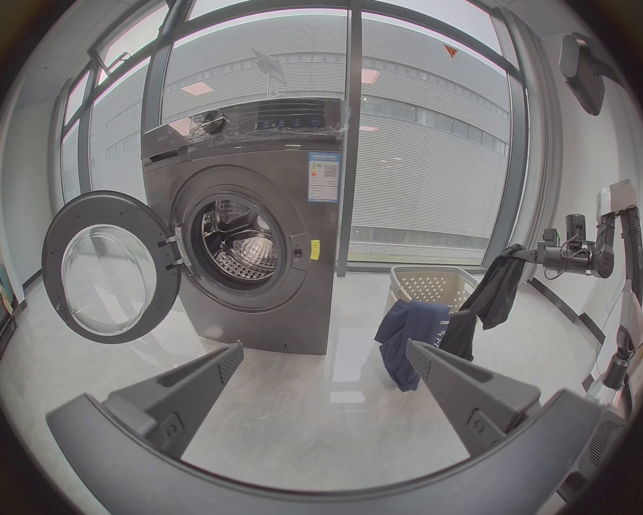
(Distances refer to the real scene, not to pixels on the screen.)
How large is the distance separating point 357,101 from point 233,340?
1.33 meters

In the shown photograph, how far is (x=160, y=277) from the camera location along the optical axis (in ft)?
1.35

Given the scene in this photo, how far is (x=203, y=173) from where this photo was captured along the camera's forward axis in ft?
1.20

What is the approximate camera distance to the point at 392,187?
3.644 feet

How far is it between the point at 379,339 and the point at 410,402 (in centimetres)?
27.8

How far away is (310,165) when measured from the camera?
1.161 feet

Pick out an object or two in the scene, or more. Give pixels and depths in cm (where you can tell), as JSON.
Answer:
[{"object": "shiny metal drum", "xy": [242, 244], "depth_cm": 77.1}, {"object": "tall grey front-loading washing machine", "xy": [268, 202], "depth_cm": 40.5}, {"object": "bunched black fabric garment", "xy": [499, 292]}]

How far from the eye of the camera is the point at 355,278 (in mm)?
1226

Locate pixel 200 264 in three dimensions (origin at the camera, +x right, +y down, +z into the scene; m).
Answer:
(-0.389, 0.023, 0.494)

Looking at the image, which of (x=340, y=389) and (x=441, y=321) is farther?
(x=340, y=389)

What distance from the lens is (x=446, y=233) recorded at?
1.26 metres

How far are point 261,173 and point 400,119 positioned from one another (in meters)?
1.11

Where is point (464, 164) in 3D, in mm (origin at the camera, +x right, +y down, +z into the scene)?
(1105, -713, 996)

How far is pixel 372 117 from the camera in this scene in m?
0.90

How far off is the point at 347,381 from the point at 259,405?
329 millimetres

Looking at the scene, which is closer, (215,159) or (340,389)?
(215,159)

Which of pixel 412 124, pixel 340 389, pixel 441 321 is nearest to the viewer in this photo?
pixel 441 321

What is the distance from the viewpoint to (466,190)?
108.7 centimetres
